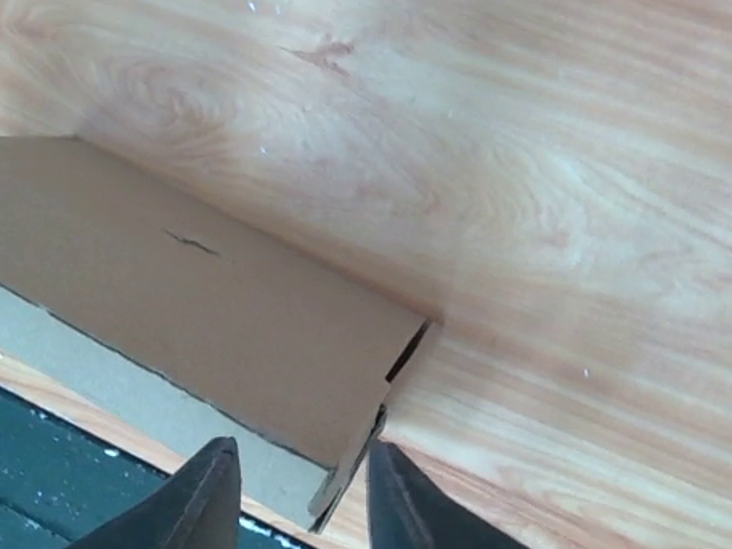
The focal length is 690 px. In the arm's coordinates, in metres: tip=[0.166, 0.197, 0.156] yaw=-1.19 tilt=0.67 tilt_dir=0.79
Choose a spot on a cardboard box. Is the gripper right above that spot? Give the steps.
Cardboard box: pixel (154, 302)
Going straight down, the gripper lands at: (300, 432)
Gap right in the image ≈ -0.049 m
Gap up in the image ≈ 0.026 m
Image right, in the arm's axes = (cos(yaw), sin(yaw)) = (cos(-1.19), sin(-1.19)) = (0.372, -0.928)
Image up, in the arm's axes = (-sin(yaw), cos(yaw)) = (0.928, 0.372)
Move = gap right × image right + gap up × image up = -0.049 × (0.372, -0.928) + 0.026 × (0.928, 0.372) = (0.006, 0.055) m
New position = tip + move = (0.166, 0.197) + (0.006, 0.055) = (0.172, 0.252) m
Length of the move = √(0.006² + 0.055²) = 0.055 m
Lined up (within 0.02 m)? 0.055 ≥ 0.02, so no
